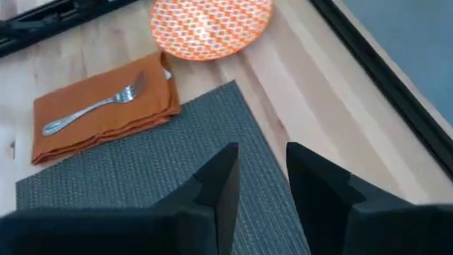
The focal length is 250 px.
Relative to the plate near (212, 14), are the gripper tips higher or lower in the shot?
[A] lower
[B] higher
[A]
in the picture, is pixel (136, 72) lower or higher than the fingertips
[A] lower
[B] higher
[B]
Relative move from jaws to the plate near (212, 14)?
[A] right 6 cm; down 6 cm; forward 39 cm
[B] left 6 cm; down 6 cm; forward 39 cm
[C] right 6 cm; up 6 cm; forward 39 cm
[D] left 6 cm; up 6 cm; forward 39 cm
[D]
